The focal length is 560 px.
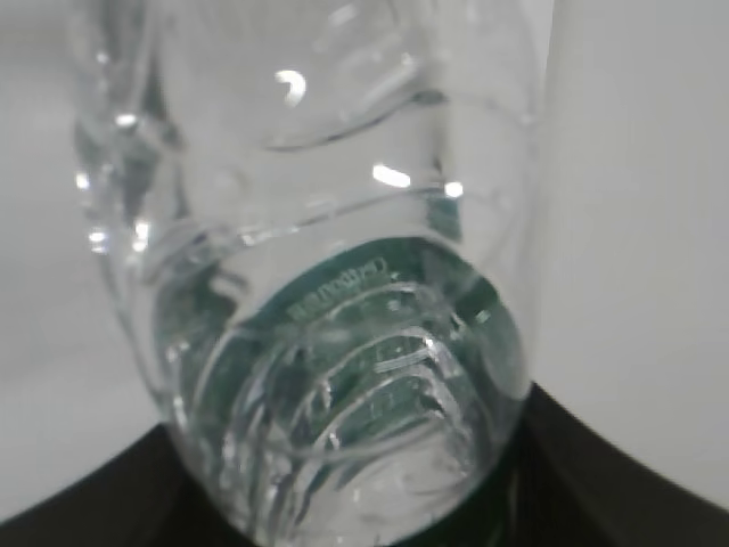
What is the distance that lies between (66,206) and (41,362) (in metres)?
0.07

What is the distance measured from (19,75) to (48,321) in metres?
0.10

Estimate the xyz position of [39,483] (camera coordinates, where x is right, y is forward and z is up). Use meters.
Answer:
(-0.145, 0.250, -0.102)

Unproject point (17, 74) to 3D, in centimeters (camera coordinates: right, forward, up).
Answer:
(-13.1, 21.1, 6.7)

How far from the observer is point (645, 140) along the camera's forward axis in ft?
0.99

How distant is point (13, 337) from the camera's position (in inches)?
9.00

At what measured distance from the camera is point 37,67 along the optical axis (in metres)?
0.21

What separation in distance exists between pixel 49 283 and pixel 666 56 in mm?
312

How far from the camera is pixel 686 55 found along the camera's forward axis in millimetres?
286

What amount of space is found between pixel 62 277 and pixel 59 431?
0.07m

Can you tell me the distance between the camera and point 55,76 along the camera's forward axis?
22.0 cm

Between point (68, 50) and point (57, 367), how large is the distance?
133 mm

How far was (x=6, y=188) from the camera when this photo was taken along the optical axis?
21.6 centimetres

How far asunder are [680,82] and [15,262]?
321 mm

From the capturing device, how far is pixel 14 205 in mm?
219

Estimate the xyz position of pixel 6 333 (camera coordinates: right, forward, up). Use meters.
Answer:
(-0.145, 0.226, -0.032)

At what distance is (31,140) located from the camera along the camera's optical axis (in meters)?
0.22

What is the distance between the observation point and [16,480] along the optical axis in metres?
0.24
